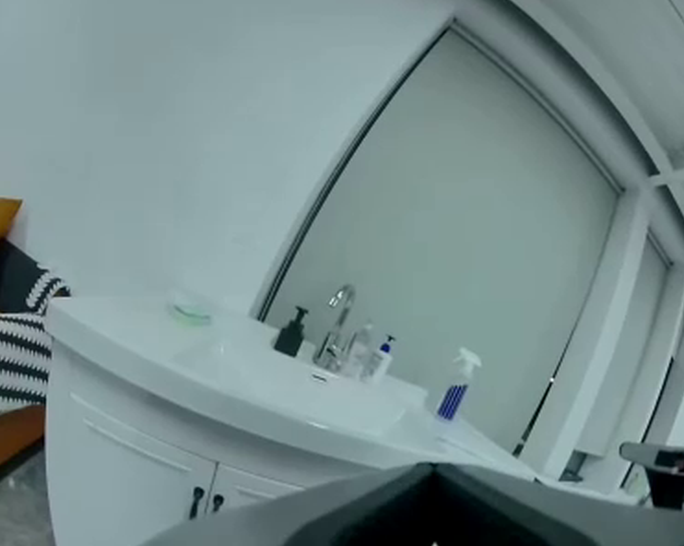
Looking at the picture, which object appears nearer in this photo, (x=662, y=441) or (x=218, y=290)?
(x=218, y=290)

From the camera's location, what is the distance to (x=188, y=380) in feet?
1.277

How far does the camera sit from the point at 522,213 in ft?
4.038

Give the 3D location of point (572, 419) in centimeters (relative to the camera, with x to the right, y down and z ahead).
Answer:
(121.4, 78.1, 101.8)

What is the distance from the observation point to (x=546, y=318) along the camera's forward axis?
4.026 feet

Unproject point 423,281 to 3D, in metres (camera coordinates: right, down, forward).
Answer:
(0.337, 0.029, 1.153)

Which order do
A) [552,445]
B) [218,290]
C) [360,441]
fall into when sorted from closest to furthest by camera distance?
[360,441]
[218,290]
[552,445]

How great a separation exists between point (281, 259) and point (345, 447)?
747 millimetres

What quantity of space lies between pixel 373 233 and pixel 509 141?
0.903 meters

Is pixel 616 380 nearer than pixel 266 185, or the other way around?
pixel 266 185

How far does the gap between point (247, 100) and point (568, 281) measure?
1746 millimetres

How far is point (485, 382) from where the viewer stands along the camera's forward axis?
3.842 feet

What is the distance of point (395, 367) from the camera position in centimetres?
112.0

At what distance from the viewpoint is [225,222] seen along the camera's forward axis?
90.6 centimetres

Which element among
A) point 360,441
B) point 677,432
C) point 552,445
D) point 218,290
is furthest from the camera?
point 677,432

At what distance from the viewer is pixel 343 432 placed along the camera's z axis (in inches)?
15.77

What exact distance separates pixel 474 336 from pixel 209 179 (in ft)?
3.995

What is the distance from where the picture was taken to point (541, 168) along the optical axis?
4.148 feet

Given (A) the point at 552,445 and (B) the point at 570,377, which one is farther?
(B) the point at 570,377

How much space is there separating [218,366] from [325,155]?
713 mm

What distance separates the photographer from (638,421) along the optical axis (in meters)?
1.112

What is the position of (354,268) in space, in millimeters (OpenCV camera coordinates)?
(49, -19, 1123)

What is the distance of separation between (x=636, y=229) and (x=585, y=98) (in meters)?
0.909
